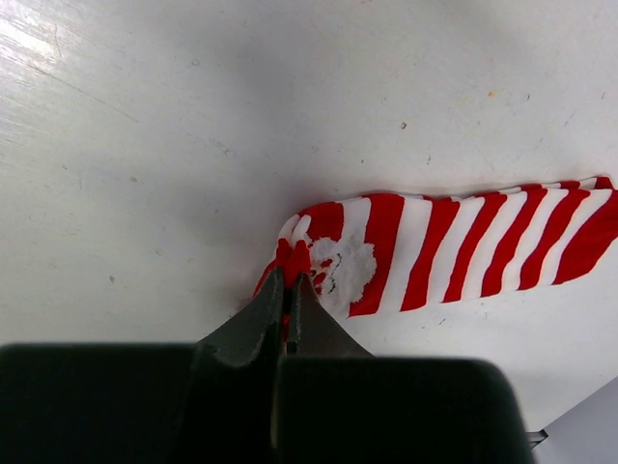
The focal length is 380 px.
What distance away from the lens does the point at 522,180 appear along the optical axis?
0.208m

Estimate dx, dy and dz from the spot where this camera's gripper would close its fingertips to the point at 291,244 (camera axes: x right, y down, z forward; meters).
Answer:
(-0.002, -0.013, 0.024)

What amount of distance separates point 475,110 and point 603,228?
153 millimetres

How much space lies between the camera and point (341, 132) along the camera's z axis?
6.07 inches

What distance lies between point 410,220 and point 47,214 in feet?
0.520

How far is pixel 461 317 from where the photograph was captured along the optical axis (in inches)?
11.14

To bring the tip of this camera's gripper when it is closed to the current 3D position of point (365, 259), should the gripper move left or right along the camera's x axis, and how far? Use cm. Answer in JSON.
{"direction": "right", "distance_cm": 3.7}

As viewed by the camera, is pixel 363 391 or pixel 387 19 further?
pixel 387 19

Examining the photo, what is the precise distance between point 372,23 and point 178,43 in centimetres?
6.6

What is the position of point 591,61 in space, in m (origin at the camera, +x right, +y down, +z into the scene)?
(0.130, -0.079, 0.171)

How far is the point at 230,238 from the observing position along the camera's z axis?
17.0cm

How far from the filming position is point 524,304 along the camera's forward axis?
30.4 centimetres

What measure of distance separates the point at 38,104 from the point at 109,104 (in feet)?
0.066

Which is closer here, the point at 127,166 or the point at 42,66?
the point at 42,66

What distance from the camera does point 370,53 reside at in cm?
13.7

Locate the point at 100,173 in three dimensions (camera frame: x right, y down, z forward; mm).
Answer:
(-74, -22, 134)

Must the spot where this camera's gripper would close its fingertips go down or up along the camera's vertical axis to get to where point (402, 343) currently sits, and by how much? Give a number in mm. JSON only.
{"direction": "down", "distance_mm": 63}

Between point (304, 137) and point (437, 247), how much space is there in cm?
11.0

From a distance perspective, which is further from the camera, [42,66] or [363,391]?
[42,66]

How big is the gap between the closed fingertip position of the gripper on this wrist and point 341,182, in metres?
0.050

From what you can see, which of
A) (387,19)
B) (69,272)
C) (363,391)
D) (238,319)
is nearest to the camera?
(363,391)

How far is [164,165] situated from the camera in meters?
0.140

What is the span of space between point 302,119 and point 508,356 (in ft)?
1.091

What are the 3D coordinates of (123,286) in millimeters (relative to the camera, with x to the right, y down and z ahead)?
(-82, 23, 168)

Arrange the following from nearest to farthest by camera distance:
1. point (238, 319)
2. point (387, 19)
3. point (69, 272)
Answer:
point (238, 319), point (387, 19), point (69, 272)

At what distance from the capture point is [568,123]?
0.628 ft

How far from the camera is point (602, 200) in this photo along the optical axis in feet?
0.743
